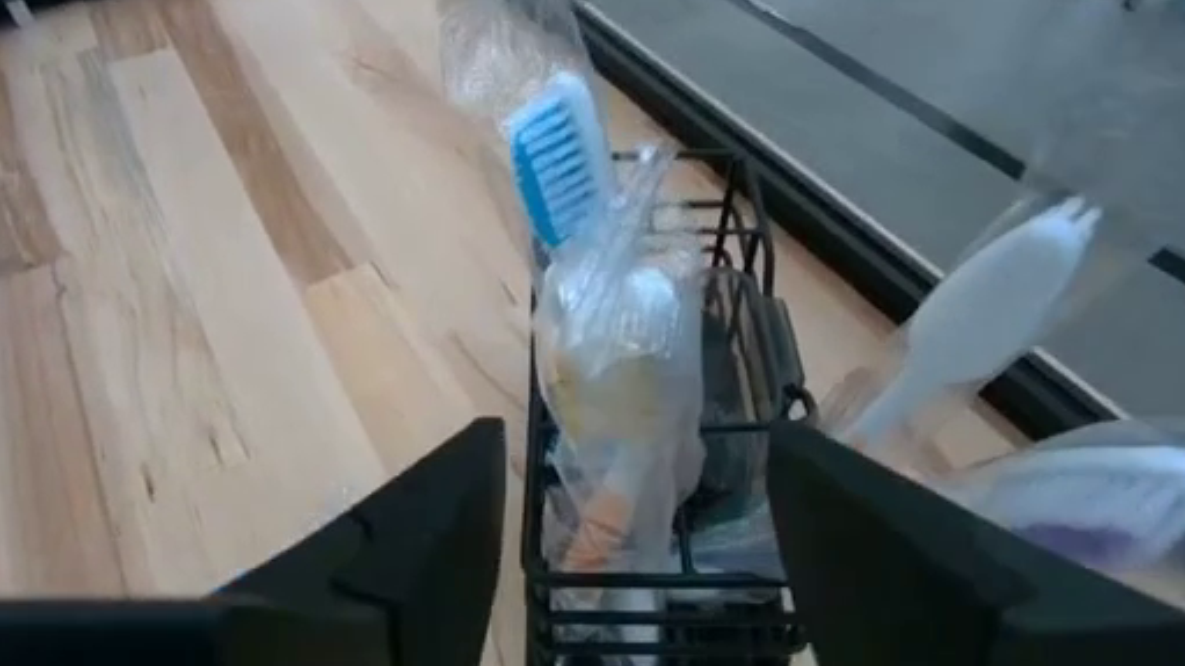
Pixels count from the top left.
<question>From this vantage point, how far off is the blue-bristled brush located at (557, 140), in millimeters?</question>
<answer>Approx. 129 mm</answer>
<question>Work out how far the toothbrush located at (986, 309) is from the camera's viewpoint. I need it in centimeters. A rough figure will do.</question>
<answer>Approx. 11 cm</answer>
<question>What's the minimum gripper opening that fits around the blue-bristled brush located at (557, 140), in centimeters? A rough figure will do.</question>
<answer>Approx. 2 cm</answer>
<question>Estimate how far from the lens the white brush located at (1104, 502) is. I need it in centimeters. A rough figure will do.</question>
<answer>Approx. 9 cm</answer>
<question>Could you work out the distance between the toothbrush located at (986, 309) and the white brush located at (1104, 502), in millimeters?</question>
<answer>Approx. 30 mm</answer>
